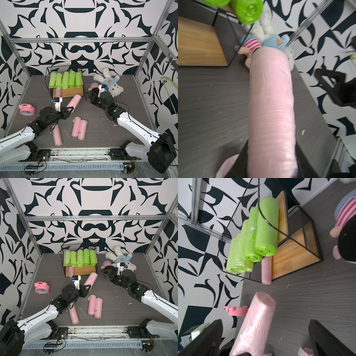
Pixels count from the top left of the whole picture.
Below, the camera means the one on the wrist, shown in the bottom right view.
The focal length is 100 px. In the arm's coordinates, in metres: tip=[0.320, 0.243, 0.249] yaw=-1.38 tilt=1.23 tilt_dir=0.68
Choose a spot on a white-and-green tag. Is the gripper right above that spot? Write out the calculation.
White-and-green tag: at (253, 228)
Spot straight below the gripper: (352, 328)
Gap right in the image ≈ -0.081 m
Gap up in the image ≈ 0.213 m
Image right, in the arm's axes = (cos(yaw), sin(yaw)) = (cos(-1.38), sin(-1.38)) = (0.190, -0.982)
Image up, in the arm's axes = (-sin(yaw), cos(yaw)) = (0.982, 0.190)
Move = gap right × image right + gap up × image up = -0.081 × (0.190, -0.982) + 0.213 × (0.982, 0.190) = (0.194, 0.120) m
Goal = tip + move = (0.320, 0.243) + (0.194, 0.120) = (0.514, 0.363) m
Distance to move = √(0.194² + 0.120²) = 0.228 m
Lined up (within 0.02 m)? 0.228 ≥ 0.02, so no
